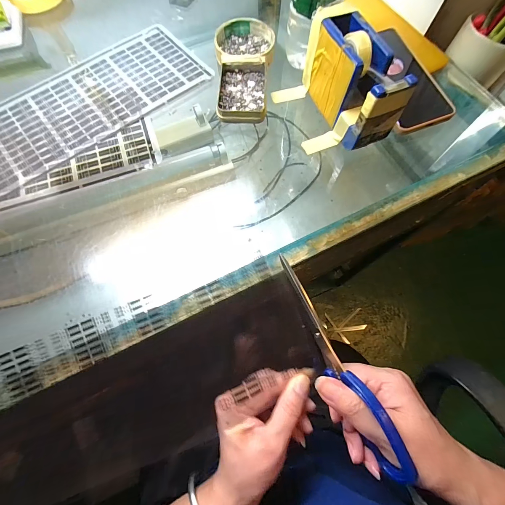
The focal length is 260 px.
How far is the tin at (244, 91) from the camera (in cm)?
33.5
